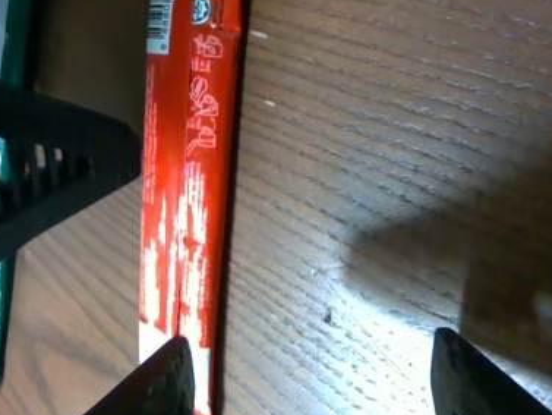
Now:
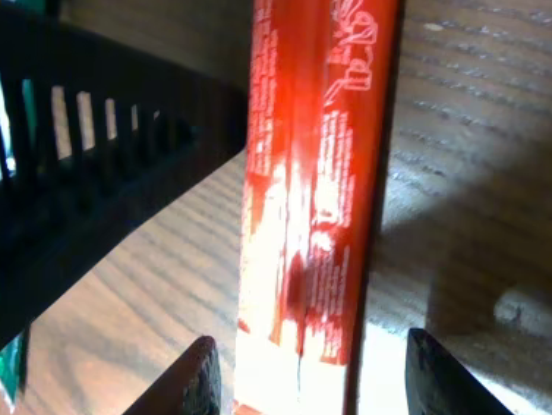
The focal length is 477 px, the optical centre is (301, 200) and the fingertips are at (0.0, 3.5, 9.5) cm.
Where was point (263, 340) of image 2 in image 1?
[153, 328]
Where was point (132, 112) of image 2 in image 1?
[40, 152]
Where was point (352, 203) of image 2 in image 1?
[206, 226]
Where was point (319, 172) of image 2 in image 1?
[184, 203]
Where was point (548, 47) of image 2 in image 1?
[335, 121]
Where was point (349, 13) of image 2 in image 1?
[199, 95]
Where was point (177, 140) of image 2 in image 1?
[77, 170]
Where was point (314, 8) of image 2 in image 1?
[178, 89]
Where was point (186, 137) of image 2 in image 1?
[85, 168]
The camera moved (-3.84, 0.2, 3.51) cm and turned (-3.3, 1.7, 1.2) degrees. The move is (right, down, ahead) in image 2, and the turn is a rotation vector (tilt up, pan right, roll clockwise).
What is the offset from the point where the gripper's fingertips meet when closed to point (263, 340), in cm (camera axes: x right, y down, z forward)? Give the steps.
In image 1: (153, 328)
Lens distortion: small
Without the rotation = (153, 328) rotated by (3.3, -1.7, -1.2) degrees = (142, 303)
Shift in x = 142 - 263 = -121 px
Pixels from centre = 142 - 301 = -159 px
Depth = (focal length * move right - pixels from centre * move ahead) / shift = (477 * (-3.84) - (-159) * 3.51) / (-121) = (-1831.68 - (-558.09)) / (-121) = -1273.59 / (-121) = 10.5 cm
Right of the camera = (x - centre x) * depth / focal length = (263 - 301) * 10.5 / 477 = -0.8 cm
Down from the camera = (y - centre y) * depth / focal length = (340 - 200) * 10.5 / 477 = 3.1 cm
From the fingertips = (right, down, depth) - fingertips = (-0.8, 3.1, 10.5) - (0.0, 3.5, 9.5) = (-0.8, -0.4, 1.0) cm
Between the fingers? maybe
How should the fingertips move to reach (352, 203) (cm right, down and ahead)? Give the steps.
In image 1: (206, 226)
Lens distortion: small
Without the rotation = (206, 226) rotated by (3.3, -1.7, -1.2) degrees = (192, 201)
Shift in x = 192 - 352 = -160 px
Pixels from centre = 192 - 301 = -109 px
Depth = (focal length * move right - pixels from centre * move ahead) / shift = (477 * (-3.84) - (-109) * 3.51) / (-160) = (-1831.68 - (-382.59)) / (-160) = -1449.09 / (-160) = 9.1 cm
Right of the camera = (x - centre x) * depth / focal length = (352 - 301) * 9.1 / 477 = 1.0 cm
Down from the camera = (y - centre y) * depth / focal length = (203 - 200) * 9.1 / 477 = 0.1 cm
From the fingertips = (right, down, depth) - fingertips = (1.0, 0.1, 9.1) - (0.0, 3.5, 9.5) = (1.0, -3.4, -0.4) cm
Between the fingers? no
